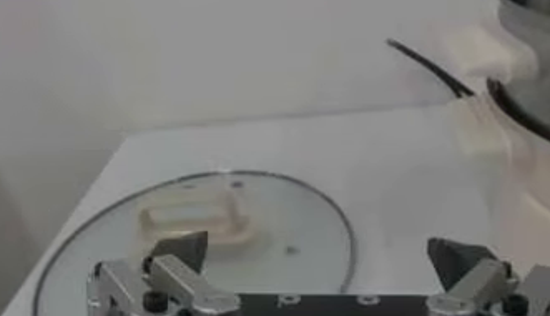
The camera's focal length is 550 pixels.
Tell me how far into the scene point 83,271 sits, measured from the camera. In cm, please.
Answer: 50.3 centimetres
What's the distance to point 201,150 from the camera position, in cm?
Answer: 67.8 centimetres
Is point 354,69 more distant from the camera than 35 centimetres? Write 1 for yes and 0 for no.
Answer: 1
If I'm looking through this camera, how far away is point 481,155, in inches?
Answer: 14.0 inches
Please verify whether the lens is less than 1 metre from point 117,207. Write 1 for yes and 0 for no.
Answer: 1
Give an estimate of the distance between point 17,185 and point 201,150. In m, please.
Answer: 0.318 metres
